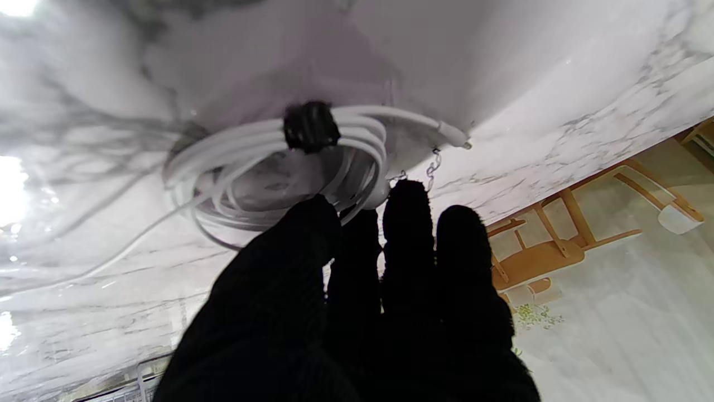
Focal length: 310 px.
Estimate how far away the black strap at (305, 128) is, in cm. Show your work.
Physical size ≈ 1.2 cm
Endpoints: (284, 134), (334, 121)
Size in the image = √((334 - 284)² + (134 - 121)²) = 52 px
Distance = focal length × physical size / size in the image = 310 × 1.2 / 52 = 7.2 cm
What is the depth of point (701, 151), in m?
0.518
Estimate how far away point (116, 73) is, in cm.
4.8
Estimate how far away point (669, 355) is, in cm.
47.7
